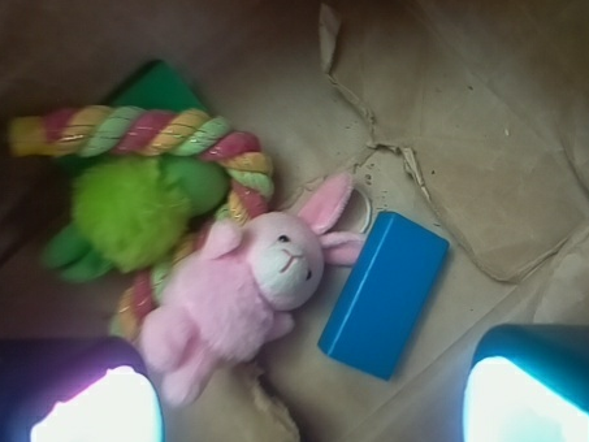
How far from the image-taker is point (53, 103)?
0.554 feet

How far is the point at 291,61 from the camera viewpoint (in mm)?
207

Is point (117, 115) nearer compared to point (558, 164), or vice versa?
point (117, 115)

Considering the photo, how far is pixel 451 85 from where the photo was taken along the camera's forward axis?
0.652 feet

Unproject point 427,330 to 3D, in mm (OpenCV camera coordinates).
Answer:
(58, 48, 187)

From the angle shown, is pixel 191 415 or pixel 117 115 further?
pixel 191 415

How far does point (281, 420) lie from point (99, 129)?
0.125m

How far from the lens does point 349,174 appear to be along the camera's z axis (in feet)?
0.597

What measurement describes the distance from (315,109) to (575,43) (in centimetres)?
11.1

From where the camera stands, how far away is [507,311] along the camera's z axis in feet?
0.604

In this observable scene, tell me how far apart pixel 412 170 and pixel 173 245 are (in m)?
0.107

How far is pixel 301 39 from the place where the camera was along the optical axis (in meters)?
0.207

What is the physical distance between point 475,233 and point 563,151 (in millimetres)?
57

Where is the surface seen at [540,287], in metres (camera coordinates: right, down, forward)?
(0.106, 0.029, 0.181)

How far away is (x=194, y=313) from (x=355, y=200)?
0.089 metres

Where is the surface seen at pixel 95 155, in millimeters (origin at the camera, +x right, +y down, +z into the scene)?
(-74, -24, 156)

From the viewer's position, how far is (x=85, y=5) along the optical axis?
15.2cm

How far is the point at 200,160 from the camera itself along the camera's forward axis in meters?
0.169

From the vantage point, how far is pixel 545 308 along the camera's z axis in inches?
6.85

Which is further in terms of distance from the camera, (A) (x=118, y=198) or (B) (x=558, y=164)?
(B) (x=558, y=164)

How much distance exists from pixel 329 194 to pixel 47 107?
0.120m
